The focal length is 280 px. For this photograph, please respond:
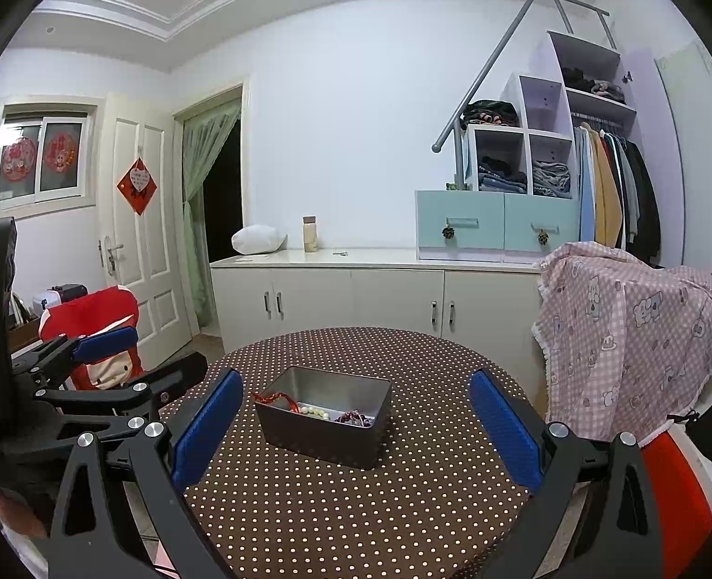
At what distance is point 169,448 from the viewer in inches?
2.36

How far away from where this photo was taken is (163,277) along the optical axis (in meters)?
1.86

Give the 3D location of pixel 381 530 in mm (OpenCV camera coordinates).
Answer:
(24, 219, 190)

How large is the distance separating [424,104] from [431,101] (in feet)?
0.15

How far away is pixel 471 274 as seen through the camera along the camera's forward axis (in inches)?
40.22

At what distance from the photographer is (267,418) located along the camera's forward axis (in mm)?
290

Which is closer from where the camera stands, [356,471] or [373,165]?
[356,471]

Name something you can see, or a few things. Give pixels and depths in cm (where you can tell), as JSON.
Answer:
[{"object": "grey metal tin", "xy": [326, 438], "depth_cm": 26.9}, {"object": "round table", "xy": [402, 507], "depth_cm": 21.4}, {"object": "pink checked cloth", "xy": [633, 332]}, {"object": "red-covered chair", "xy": [96, 328]}]

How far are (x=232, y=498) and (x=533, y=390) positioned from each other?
127.7cm

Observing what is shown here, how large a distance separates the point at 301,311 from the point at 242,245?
601 millimetres

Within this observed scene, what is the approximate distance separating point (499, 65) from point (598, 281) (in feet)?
4.28

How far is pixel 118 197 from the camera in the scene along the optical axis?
130.7cm

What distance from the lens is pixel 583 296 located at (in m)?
0.70

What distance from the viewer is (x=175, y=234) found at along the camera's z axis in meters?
1.98

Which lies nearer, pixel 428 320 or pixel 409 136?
pixel 428 320

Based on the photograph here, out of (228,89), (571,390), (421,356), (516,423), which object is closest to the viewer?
(516,423)

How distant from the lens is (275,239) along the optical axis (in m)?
1.60

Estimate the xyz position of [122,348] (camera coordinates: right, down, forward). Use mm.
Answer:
(-178, 45, 160)
